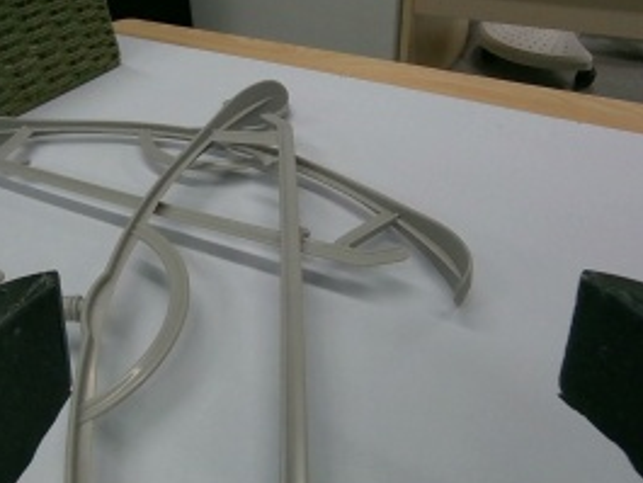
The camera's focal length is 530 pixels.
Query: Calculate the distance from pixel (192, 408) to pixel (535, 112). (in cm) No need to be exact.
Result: I'd say 37 cm.
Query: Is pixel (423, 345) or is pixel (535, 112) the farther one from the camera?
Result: pixel (535, 112)
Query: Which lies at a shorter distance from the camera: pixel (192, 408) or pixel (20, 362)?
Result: That's pixel (20, 362).
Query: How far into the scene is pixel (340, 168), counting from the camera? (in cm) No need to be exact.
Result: I'd say 38 cm.
